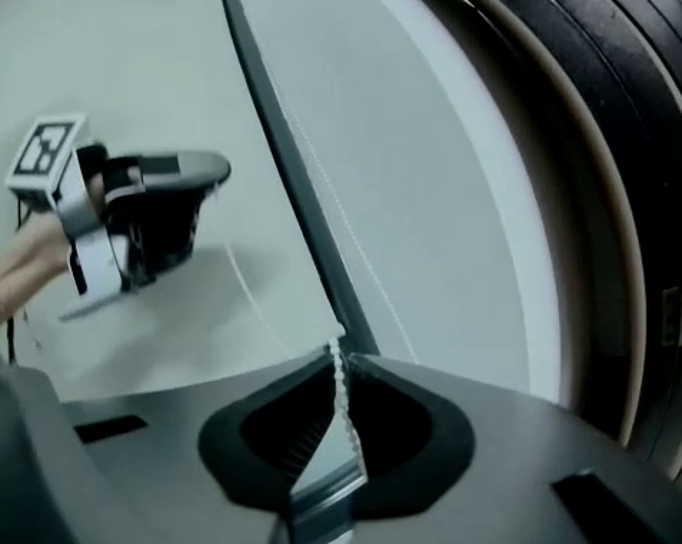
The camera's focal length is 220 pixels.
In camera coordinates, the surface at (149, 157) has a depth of 13 centimeters.
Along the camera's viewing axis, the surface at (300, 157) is 30 centimeters out.
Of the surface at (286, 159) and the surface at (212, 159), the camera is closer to the surface at (212, 159).
